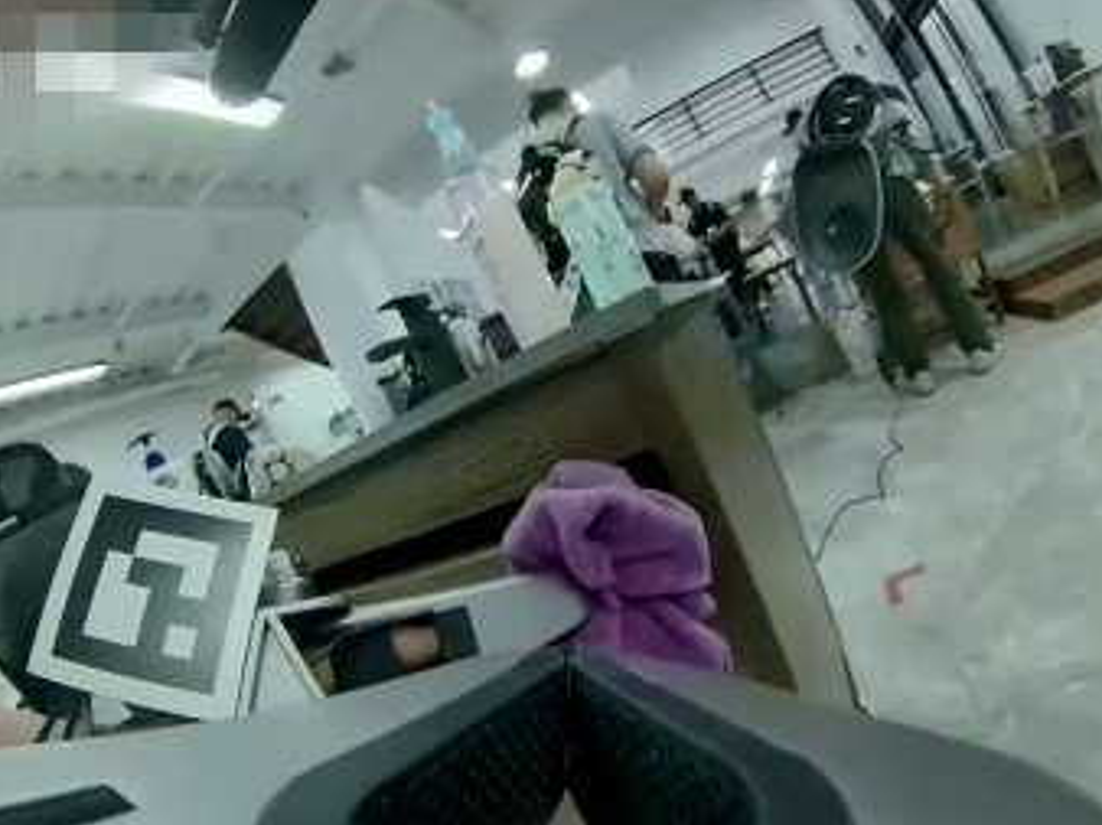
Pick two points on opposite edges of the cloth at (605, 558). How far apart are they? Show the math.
True size ≈ 9.1 cm
Endpoints: (517, 515), (716, 614)
Size in the image = √((716 - 517)² + (614 - 515)²) = 222 px
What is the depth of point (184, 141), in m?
2.167
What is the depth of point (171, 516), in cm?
13.1
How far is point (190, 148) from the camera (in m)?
2.250
